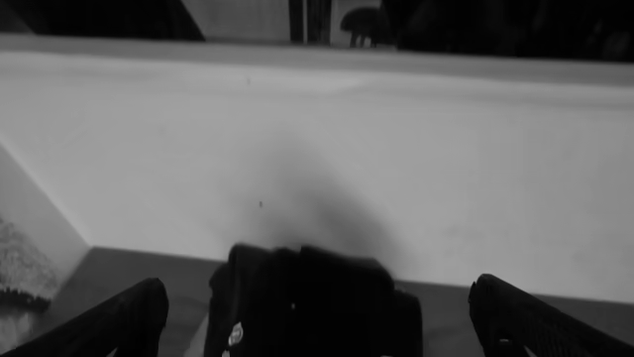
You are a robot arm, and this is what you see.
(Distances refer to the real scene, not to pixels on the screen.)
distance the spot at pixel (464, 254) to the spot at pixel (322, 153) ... 283 mm.
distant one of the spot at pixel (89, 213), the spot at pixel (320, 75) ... The spot at pixel (89, 213).
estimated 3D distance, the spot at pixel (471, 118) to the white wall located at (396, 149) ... 85 mm.
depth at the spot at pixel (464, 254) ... 495 mm.
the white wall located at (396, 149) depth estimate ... 377 mm.
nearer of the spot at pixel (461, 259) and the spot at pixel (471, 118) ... The spot at pixel (471, 118).
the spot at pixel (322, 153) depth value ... 394 mm.
